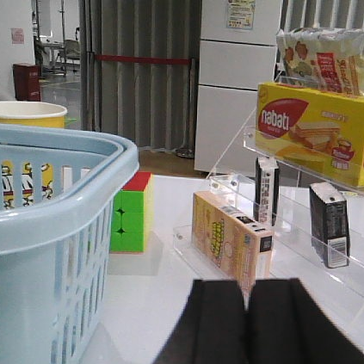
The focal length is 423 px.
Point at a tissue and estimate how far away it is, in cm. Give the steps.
Position in the image: (328, 222)
Edge pixels: (327, 182), (331, 267)
Apparent span = √((331 − 327)² + (267 − 182)²) = 85 px
Actual span ≈ 8.5 cm
Distance = focal length × actual span ÷ apparent span = 423 × 8.5 ÷ 85 = 42.3 cm
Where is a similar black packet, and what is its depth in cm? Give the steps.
Position in the image: (266, 191)
Edge pixels: (255, 190), (278, 191)
Apparent span = √((278 − 255)² + (191 − 190)²) = 23 px
Actual span ≈ 2.8 cm
Distance = focal length × actual span ÷ apparent span = 423 × 2.8 ÷ 23 = 51.5 cm
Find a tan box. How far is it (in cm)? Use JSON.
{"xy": [224, 241], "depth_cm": 51.3}
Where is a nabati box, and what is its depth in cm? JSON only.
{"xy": [323, 129], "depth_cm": 47.8}
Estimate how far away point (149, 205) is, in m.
0.602
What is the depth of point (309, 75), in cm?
54.4
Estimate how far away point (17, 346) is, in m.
0.261
